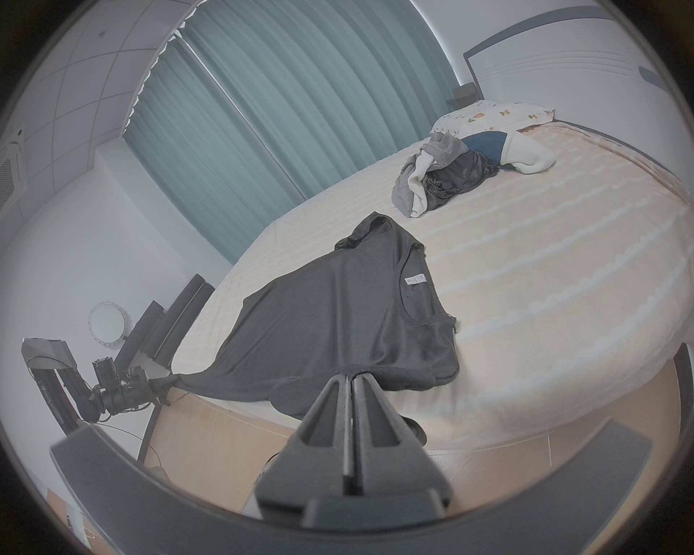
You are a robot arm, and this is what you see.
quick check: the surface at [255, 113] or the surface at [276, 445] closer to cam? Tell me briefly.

The surface at [276, 445] is the nearer one.

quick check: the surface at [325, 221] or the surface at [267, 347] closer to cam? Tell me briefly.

The surface at [267, 347] is the nearer one.

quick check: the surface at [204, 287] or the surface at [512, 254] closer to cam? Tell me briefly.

The surface at [512, 254] is the nearer one.

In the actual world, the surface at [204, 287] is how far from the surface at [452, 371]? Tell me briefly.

I'd say 280.6 cm.

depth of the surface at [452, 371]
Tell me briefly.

17.4 cm.

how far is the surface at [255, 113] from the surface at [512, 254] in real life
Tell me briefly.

About 201.4 cm, straight-line.

